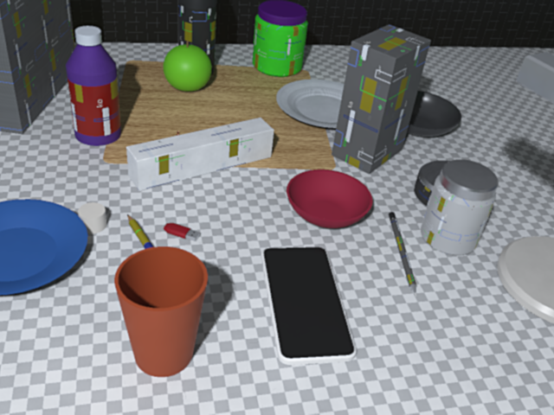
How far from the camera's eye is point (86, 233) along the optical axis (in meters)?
0.66

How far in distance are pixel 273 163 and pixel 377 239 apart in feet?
0.62

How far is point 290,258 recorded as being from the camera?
671mm

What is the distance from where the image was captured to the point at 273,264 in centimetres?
66.1

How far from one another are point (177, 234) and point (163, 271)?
14.8 cm

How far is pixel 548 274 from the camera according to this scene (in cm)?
67.7

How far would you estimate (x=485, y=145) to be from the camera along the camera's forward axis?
927mm

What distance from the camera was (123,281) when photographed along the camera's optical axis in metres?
0.51

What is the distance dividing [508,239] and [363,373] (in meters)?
0.30

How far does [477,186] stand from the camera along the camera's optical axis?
661 millimetres

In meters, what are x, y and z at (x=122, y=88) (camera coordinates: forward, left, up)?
(0.954, 0.242, 0.186)

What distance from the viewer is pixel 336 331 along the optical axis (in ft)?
1.95

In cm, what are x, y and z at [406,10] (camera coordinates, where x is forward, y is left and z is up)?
(130.1, -27.9, 42.4)

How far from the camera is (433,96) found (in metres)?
0.98

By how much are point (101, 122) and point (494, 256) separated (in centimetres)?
52.6

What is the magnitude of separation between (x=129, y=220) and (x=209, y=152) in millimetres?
142

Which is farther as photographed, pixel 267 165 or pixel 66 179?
pixel 267 165

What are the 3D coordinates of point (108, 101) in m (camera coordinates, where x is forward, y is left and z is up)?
(0.792, 0.218, 0.138)

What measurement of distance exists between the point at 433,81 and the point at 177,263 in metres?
0.72
